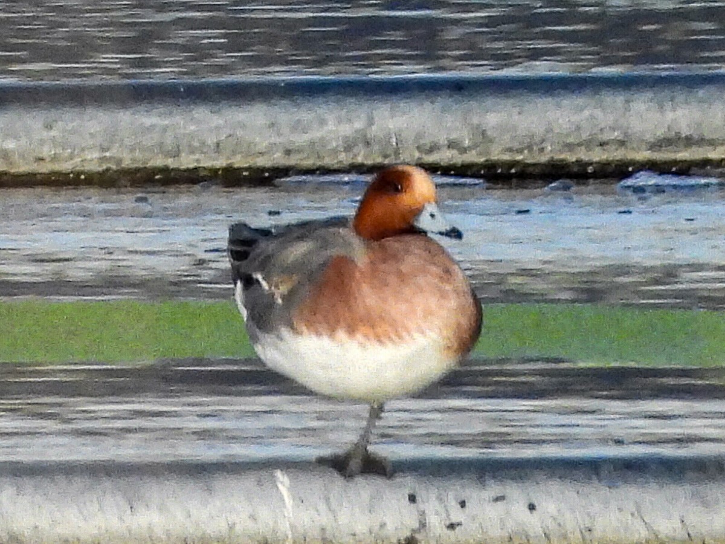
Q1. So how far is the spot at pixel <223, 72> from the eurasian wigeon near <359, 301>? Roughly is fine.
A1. 1 foot

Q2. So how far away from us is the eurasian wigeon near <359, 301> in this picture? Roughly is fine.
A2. 6 feet

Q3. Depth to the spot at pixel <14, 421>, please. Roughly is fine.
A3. 6 feet

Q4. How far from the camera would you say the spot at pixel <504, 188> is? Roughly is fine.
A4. 6 feet

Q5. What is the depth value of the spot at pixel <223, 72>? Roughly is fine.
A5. 6 feet

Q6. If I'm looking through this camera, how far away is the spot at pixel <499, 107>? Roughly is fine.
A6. 6 feet

